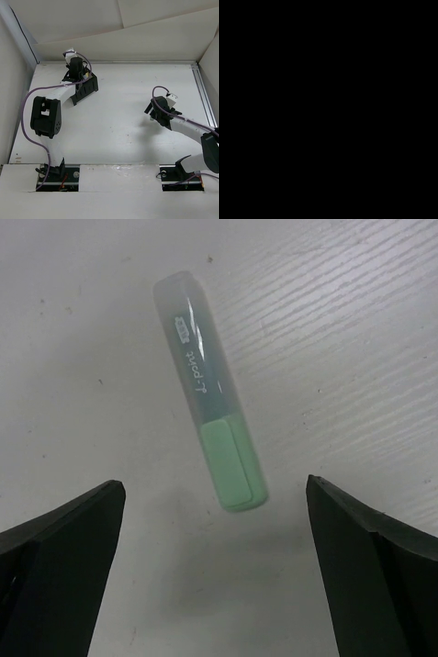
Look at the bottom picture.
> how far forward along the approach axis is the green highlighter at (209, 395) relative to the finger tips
45 mm
